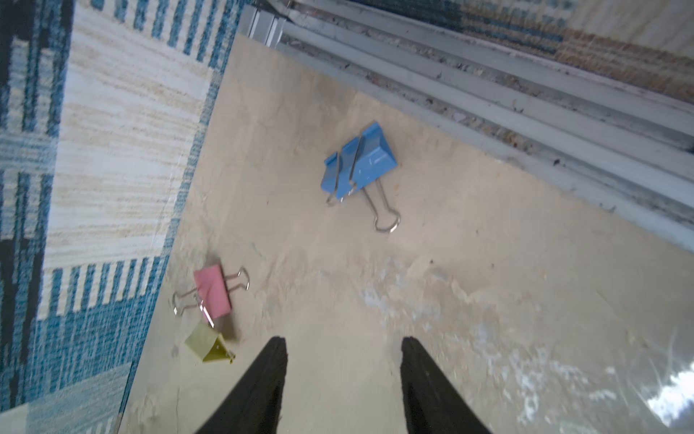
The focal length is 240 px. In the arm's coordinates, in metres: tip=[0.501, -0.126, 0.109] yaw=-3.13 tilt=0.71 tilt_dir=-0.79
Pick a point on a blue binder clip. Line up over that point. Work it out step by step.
Blue binder clip: at (355, 167)
Where the gripper would land: (410, 294)
Error right in the image ~ -0.030 m
Error up in the image ~ 0.081 m
Image right, in the arm's axes = (cos(yaw), sin(yaw)) = (cos(-3.13), sin(-3.13)) = (-1.000, -0.012)
Image up, in the arm's axes = (-sin(yaw), cos(yaw)) = (0.012, -1.000)
Move = error right * image right + error up * image up = -0.030 * (-1.000, -0.012) + 0.081 * (0.012, -1.000) = (0.031, -0.081) m
Goal = tip + move = (0.501, -0.126) + (0.031, -0.081) = (0.532, -0.207) m
Length of the move = sqrt(0.031**2 + (-0.081)**2) = 0.087 m
Already lined up (within 0.02 m)? 0.087 >= 0.02, so no
